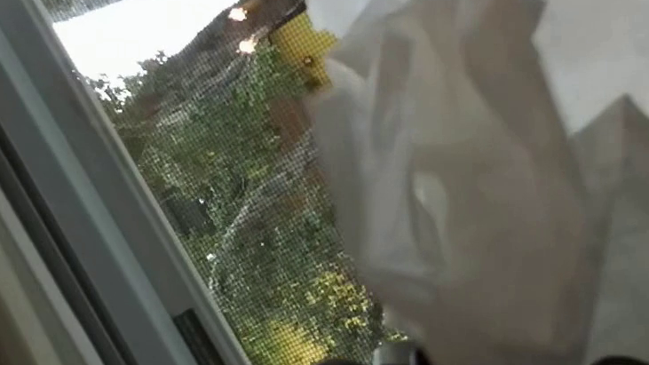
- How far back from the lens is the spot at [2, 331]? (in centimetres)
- Approximately 15.3 centimetres
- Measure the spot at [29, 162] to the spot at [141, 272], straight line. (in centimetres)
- Approximately 5.3 centimetres
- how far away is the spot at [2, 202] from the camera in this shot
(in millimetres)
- Approximately 195 millimetres
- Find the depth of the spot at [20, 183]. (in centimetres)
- Approximately 21.7 centimetres
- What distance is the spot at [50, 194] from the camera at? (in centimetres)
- Approximately 22.2 centimetres
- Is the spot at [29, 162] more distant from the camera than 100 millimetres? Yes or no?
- Yes
